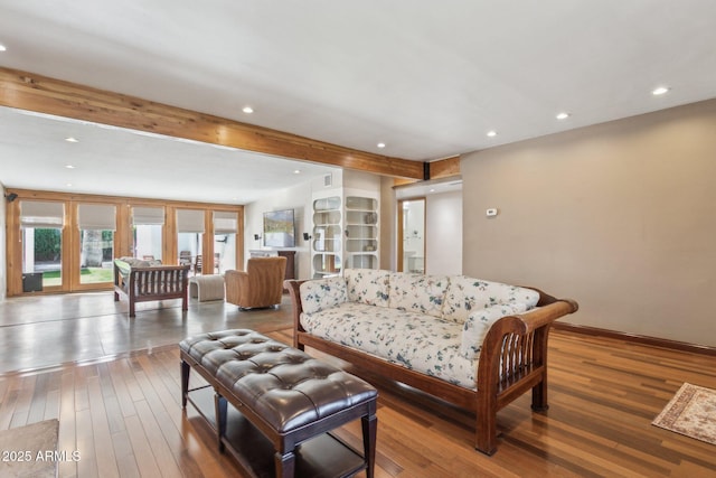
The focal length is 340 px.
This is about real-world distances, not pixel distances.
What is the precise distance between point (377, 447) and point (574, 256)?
3.52 metres

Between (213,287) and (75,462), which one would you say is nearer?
(75,462)

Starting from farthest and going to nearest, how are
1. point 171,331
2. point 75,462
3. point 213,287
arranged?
point 213,287
point 171,331
point 75,462

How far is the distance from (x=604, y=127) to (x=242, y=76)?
3.96m

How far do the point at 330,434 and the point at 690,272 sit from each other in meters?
3.90

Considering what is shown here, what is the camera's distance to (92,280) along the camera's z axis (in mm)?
8750

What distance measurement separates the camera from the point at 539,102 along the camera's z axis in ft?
11.0

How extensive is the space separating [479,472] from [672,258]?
336 centimetres

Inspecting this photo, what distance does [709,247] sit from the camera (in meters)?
3.36

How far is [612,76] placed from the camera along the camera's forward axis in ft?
9.23

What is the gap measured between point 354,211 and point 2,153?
5.22 metres

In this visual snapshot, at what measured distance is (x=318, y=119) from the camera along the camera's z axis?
3.75 m

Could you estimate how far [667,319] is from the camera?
3578 millimetres

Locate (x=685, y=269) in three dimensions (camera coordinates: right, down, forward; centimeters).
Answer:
(332, 31, 348)

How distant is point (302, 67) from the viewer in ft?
8.60

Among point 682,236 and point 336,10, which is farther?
point 682,236

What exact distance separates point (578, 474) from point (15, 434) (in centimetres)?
263

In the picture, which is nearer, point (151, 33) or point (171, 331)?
point (151, 33)

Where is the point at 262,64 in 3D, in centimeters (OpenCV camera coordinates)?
(-72, -131, 257)

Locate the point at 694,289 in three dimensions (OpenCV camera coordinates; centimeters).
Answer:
(337, 50, 343)

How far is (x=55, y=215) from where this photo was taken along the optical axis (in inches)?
322

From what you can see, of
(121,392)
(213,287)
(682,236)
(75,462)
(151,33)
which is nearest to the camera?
(75,462)

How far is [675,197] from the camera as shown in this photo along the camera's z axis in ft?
11.6
